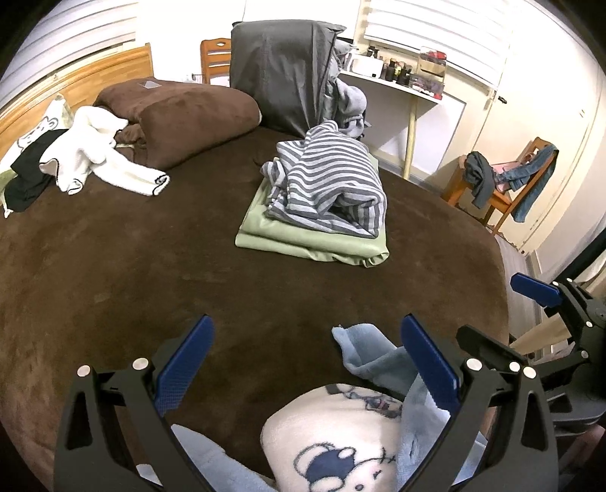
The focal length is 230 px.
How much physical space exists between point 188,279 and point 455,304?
51.7 centimetres

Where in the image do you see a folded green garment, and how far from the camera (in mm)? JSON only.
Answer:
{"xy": [311, 242], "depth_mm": 404}

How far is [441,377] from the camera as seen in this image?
0.068m

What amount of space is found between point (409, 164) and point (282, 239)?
46.16 inches

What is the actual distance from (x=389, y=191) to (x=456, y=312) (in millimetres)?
369

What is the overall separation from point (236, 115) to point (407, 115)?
1.317 meters

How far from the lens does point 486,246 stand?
1.693 ft

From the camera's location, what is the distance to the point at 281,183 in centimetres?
40.7

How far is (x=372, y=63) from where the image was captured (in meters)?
0.980

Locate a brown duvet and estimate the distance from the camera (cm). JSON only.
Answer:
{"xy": [182, 121], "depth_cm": 50.9}

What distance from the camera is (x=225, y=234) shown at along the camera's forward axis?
17.30 inches

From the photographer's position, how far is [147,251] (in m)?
0.393

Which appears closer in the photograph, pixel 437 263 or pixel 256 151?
pixel 437 263

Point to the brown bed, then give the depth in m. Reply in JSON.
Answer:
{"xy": [114, 273], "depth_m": 0.349}

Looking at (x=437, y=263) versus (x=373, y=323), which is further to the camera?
(x=437, y=263)

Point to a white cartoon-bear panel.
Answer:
(341, 447)

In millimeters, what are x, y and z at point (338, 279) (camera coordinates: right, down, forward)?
(60, 51, 410)

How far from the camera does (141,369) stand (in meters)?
0.060

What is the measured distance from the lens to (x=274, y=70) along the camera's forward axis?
60.5cm

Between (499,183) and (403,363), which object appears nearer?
(403,363)

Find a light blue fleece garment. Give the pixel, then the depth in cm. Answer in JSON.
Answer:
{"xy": [379, 360], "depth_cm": 28.8}

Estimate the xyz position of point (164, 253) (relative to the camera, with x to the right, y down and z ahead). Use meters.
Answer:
(-0.276, 0.005, 0.397)
